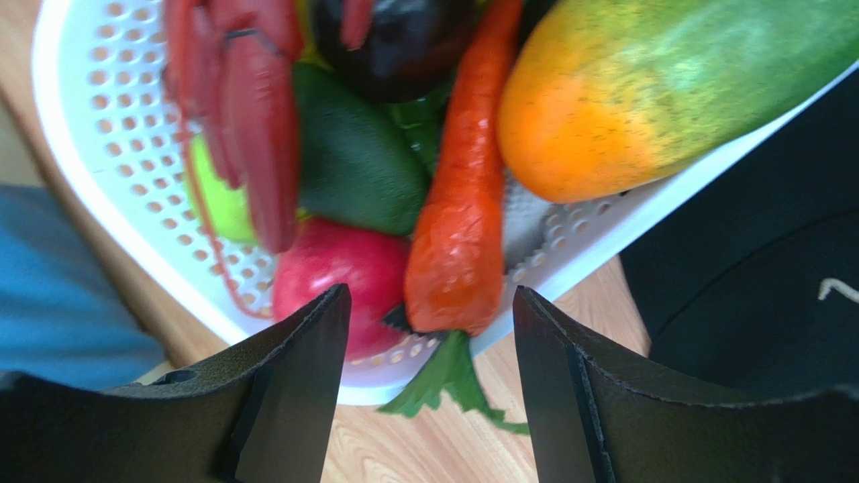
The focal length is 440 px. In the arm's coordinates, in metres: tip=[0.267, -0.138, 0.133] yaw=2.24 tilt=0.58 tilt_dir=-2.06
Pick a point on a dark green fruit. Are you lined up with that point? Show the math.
Dark green fruit: at (358, 162)
Where the gripper would land: (444, 283)
Error right in the image ≈ -0.040 m
Error up in the image ≈ 0.040 m
Image right, in the arm's axes = (cos(yaw), sin(yaw)) = (cos(2.24), sin(2.24)) = (-0.620, 0.784)
Image up, in the arm's axes = (-sin(yaw), cos(yaw)) = (-0.784, -0.620)
Move = error right × image right + error up × image up = -0.040 × (-0.620, 0.784) + 0.040 × (-0.784, -0.620) = (-0.007, -0.056) m
Target = tip + move = (0.267, -0.138) + (-0.007, -0.056) = (0.260, -0.194) m
Length of the move = √((-0.007)² + (-0.056)²) = 0.056 m
Lined up (within 0.02 m)? 0.056 ≥ 0.02, so no
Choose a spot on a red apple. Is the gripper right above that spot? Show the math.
Red apple: at (365, 268)
Where the gripper would land: (444, 283)
Error right in the image ≈ -0.042 m
Error up in the image ≈ -0.008 m, ignoring height (the point only appears above the landing spot because of the viewpoint)
Image right, in the arm's axes = (cos(yaw), sin(yaw)) = (cos(2.24), sin(2.24)) = (-0.620, 0.784)
Image up, in the arm's axes = (-sin(yaw), cos(yaw)) = (-0.784, -0.620)
Move = error right × image right + error up × image up = -0.042 × (-0.620, 0.784) + (-0.008) × (-0.784, -0.620) = (0.032, -0.028) m
Target = tip + move = (0.267, -0.138) + (0.032, -0.028) = (0.299, -0.166) m
Length of the move = √(0.032² + (-0.028)²) = 0.043 m
Lined up (within 0.02 m)? 0.043 ≥ 0.02, so no
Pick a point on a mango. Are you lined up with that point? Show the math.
Mango: at (666, 80)
Where the gripper would land: (444, 283)
Error right in the image ≈ 0.061 m
Error up in the image ≈ 0.071 m
Image right, in the arm's axes = (cos(yaw), sin(yaw)) = (cos(2.24), sin(2.24)) = (-0.620, 0.784)
Image up, in the arm's axes = (-sin(yaw), cos(yaw)) = (-0.784, -0.620)
Move = error right × image right + error up × image up = 0.061 × (-0.620, 0.784) + 0.071 × (-0.784, -0.620) = (-0.093, 0.004) m
Target = tip + move = (0.267, -0.138) + (-0.093, 0.004) = (0.174, -0.134) m
Length of the move = √((-0.093)² + 0.004²) = 0.093 m
Lined up (within 0.02 m)? 0.093 ≥ 0.02, so no
